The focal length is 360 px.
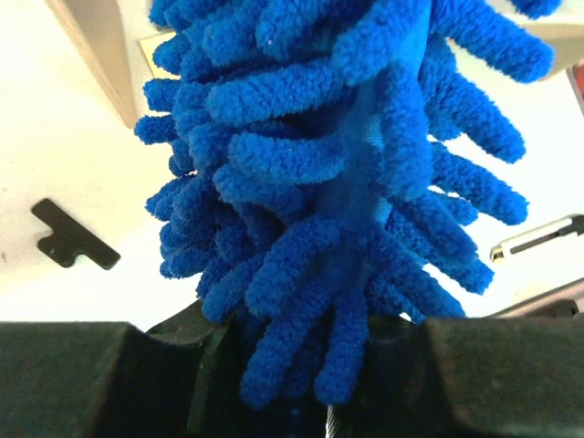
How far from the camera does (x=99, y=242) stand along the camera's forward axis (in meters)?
0.379

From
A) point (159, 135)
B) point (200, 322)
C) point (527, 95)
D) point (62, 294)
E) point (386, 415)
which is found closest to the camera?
point (386, 415)

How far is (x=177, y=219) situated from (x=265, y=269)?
0.109 feet

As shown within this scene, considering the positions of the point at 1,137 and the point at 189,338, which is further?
the point at 1,137

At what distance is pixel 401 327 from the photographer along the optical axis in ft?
0.247

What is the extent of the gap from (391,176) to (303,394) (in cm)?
5.5

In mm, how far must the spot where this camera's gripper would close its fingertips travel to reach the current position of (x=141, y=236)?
292

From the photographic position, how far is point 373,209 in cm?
8.8

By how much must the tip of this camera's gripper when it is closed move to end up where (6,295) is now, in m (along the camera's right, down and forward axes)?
(-0.288, 0.060, 0.210)

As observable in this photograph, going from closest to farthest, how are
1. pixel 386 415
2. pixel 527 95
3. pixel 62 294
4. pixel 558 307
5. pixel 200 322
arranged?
pixel 386 415 < pixel 200 322 < pixel 62 294 < pixel 558 307 < pixel 527 95

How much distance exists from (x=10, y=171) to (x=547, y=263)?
665 mm

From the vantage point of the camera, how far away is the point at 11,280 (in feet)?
1.188

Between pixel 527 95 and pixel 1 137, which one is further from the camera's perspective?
pixel 527 95

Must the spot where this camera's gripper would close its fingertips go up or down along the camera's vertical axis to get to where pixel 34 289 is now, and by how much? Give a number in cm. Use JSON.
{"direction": "down", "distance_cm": 5.5}

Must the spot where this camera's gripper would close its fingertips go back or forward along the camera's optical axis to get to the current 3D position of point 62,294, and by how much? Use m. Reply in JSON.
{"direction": "forward", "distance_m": 0.220}

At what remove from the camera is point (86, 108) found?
399mm

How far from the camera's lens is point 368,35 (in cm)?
6.7

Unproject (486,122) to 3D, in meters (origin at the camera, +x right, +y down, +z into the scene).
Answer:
(0.047, -0.023, 0.086)

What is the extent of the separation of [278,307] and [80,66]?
0.447 meters

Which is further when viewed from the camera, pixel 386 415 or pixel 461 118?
pixel 461 118

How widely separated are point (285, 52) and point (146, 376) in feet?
0.214

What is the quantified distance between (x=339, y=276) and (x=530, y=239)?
493mm

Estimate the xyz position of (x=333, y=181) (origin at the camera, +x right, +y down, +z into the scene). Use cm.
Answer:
(1.0, -0.9, 8.5)

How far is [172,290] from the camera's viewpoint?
39.0cm

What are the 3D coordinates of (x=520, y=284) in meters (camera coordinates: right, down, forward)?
(0.303, 0.087, 0.472)

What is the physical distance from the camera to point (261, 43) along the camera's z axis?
7.5cm

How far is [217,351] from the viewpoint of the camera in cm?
6.2
